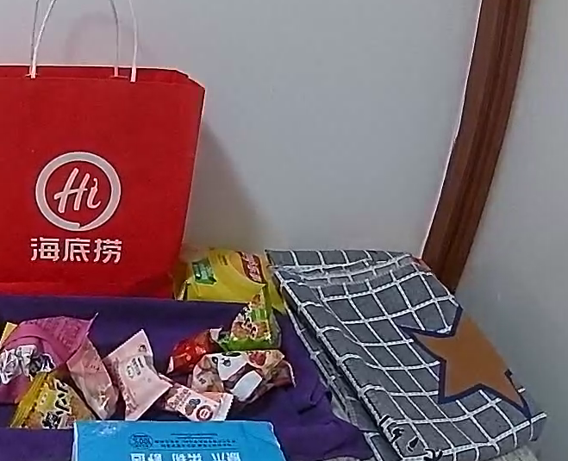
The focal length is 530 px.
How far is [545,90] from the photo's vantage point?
705mm

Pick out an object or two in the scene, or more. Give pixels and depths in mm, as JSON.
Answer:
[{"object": "snacks", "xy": [142, 374], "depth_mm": 434}]

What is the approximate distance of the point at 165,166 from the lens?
0.52m

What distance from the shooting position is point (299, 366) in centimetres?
52.4

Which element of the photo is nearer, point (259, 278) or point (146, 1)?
point (146, 1)

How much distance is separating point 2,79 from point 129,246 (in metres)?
0.22

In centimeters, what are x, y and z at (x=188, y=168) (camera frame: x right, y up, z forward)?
(-9.3, 6.3, 52.6)

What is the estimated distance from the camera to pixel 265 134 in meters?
0.69

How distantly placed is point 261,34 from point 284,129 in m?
0.13

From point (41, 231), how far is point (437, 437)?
1.451ft

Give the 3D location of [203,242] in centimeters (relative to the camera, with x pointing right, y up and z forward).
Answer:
(-10.8, -1.6, 71.3)

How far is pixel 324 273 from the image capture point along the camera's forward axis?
27.11 inches

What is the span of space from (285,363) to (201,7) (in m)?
0.42

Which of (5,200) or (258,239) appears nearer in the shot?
(5,200)

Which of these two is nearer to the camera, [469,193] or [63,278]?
[63,278]

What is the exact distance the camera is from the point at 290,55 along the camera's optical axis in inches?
26.21

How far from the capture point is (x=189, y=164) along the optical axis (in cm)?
52.3

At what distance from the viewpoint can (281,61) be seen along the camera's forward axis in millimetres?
664
